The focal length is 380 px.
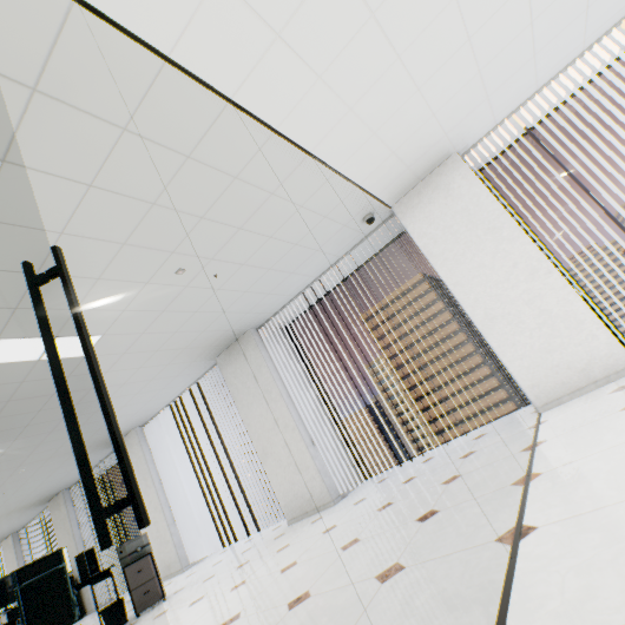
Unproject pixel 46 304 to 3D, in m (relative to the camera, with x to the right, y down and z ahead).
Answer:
(-2.45, -0.07, 3.37)

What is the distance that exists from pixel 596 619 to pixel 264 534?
6.13 meters

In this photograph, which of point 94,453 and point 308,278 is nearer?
point 308,278

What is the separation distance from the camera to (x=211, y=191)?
3.19 metres

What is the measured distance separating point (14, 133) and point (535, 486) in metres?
3.61

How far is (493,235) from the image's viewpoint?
4.42 m

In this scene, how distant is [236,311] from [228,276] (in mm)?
1086

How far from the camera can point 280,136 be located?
3.04m

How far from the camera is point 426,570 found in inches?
77.1

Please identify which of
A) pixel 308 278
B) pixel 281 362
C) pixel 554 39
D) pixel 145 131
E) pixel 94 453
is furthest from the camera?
pixel 94 453

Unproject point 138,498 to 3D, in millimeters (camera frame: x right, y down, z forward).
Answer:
(-491, 521, 1043)

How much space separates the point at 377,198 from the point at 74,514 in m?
11.1

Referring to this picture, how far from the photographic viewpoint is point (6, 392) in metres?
4.31

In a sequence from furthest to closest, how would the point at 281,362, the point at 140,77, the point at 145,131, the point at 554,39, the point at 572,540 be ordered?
the point at 281,362
the point at 554,39
the point at 145,131
the point at 140,77
the point at 572,540

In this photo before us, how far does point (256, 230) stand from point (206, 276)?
83cm

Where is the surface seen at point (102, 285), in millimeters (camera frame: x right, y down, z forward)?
(-2017, -257, 3528)

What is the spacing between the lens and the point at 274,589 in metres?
3.02

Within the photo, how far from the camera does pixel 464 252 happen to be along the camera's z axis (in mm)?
4590

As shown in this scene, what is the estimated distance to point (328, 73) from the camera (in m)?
2.76

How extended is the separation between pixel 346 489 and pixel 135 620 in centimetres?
330

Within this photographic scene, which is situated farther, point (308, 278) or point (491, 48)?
point (308, 278)

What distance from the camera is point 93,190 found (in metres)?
2.61

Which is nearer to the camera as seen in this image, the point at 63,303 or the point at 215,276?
the point at 63,303
